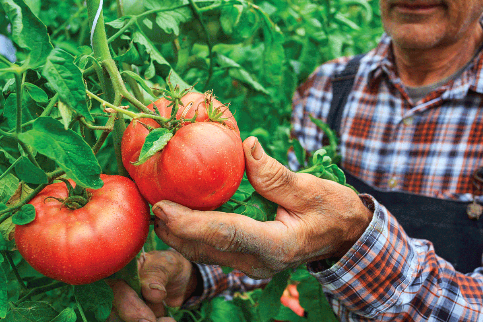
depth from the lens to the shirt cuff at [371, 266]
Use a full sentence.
Judging by eye, the shirt cuff at [371, 266] is 51.6 centimetres from the camera.
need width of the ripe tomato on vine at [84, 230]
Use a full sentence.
The span of the ripe tomato on vine at [84, 230] from edge to edge is 10.0 centimetres.
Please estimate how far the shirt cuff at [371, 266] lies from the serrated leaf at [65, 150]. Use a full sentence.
The estimated distance from the serrated leaf at [65, 150] to the shirt cuff at [371, 266] is 32.2 centimetres.
